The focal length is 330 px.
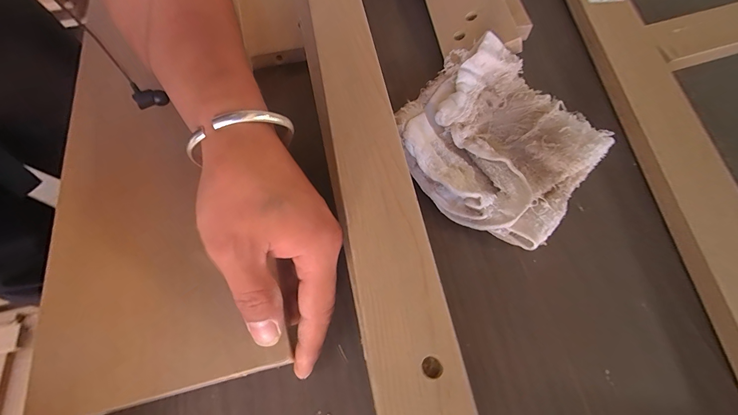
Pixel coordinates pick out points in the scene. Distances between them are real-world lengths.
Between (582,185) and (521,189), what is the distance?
68mm

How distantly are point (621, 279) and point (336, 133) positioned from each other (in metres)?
0.24

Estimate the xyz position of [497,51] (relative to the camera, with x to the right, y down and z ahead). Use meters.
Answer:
(0.116, -0.141, 0.302)

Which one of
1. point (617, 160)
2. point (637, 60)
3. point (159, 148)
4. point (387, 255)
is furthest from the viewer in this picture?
point (637, 60)

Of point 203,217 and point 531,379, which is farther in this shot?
point 531,379

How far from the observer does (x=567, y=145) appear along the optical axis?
0.28m

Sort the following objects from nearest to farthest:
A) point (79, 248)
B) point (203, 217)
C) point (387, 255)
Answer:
point (203, 217) → point (387, 255) → point (79, 248)

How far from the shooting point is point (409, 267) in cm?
20.5

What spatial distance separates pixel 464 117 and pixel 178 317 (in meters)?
0.27

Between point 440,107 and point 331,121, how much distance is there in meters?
0.10

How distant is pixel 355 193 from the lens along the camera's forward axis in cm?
22.8

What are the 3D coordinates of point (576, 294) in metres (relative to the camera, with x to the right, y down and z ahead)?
(0.155, 0.065, 0.251)

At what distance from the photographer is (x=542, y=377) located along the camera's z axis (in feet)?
0.74

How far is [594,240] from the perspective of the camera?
265 mm

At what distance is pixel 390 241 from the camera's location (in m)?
0.21

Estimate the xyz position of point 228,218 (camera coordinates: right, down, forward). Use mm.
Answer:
(-72, 6, 172)

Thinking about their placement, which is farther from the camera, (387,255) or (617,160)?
(617,160)

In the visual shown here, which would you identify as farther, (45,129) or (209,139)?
(45,129)

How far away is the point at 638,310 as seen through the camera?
0.24 metres

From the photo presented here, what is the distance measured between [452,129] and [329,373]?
217 mm

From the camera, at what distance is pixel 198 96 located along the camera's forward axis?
0.655 ft

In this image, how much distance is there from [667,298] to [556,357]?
0.10m

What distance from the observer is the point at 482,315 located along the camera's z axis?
0.793 feet
